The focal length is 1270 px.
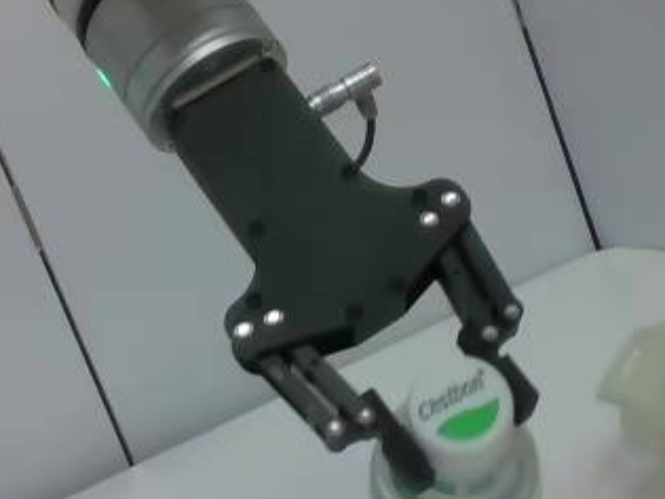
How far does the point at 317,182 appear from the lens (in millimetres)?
404

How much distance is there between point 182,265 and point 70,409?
0.421 feet

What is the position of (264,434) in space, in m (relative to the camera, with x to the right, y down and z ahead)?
(-0.046, 0.125, 0.864)

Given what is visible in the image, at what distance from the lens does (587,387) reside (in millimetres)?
728

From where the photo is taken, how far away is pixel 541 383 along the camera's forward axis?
2.508ft

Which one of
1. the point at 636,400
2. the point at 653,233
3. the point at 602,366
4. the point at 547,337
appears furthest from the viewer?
the point at 653,233

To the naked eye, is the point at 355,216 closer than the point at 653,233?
Yes

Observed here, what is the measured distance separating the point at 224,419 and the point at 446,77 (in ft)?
1.01

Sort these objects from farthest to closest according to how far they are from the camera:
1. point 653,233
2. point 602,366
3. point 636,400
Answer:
point 653,233, point 602,366, point 636,400

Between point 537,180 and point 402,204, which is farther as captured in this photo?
point 537,180

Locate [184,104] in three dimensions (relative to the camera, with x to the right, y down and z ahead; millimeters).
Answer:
(-48, -47, 416)

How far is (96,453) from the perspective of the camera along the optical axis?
91.4 centimetres

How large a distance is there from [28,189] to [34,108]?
0.181 ft

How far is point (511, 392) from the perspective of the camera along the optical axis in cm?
41.8

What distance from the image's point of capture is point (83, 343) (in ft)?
2.97

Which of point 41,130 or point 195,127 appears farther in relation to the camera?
point 41,130

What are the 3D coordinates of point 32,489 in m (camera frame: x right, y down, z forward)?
(-0.210, 0.168, 0.901)

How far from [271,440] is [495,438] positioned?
0.45 meters

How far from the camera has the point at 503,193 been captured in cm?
99.7

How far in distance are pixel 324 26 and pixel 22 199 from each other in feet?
0.82

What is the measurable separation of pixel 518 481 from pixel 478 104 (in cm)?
58.9

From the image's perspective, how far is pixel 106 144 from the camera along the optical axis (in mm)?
898

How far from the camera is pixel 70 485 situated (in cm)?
91.0
